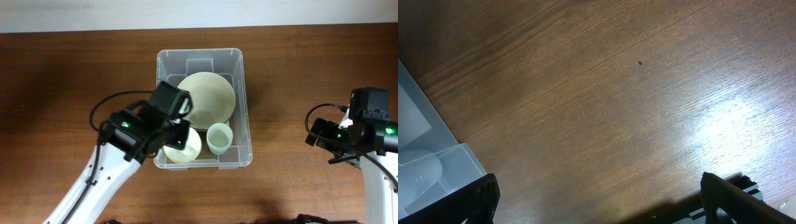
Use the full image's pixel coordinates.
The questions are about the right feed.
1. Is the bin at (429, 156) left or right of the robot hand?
left
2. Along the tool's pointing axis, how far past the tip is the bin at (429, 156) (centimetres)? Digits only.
16.9
